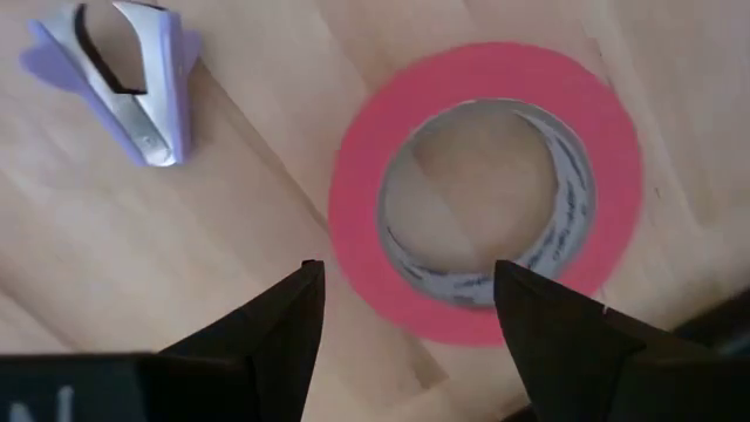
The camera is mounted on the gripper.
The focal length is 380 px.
**Which side of the purple staple remover at column 144, row 117 is the midpoint between the purple staple remover at column 144, row 117 and the red tape roll at column 506, row 70, right or left?**
right

**If the gripper moves right in the camera's view, relative to the purple staple remover at column 144, row 117 is it heading toward it or away from it?**
away from it

**Swinging the camera to the left, is the red tape roll at column 506, row 70 lost from view earlier or later than the middle of the current shot?**
earlier

